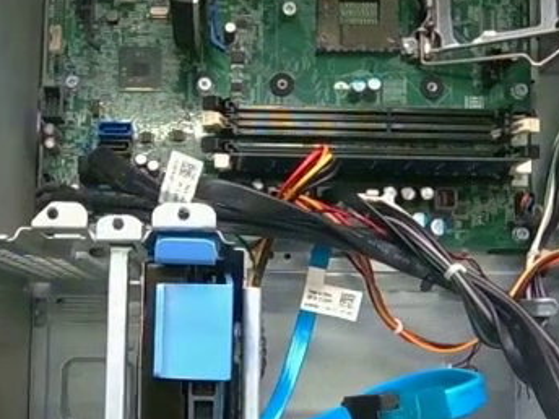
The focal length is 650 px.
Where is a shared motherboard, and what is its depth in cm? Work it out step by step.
Position in the image: (236, 34)
Edge pixels: (46, 67), (530, 76)
Size in the image = √((530 − 46)² + (76 − 67)²) = 484 px
Real size ≈ 24.2 cm
Depth = focal length × real size ÷ size in the image = 650 × 24.2 ÷ 484 = 32.5 cm
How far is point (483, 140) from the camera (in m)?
0.312
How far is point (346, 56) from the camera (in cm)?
32.4
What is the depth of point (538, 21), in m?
0.302
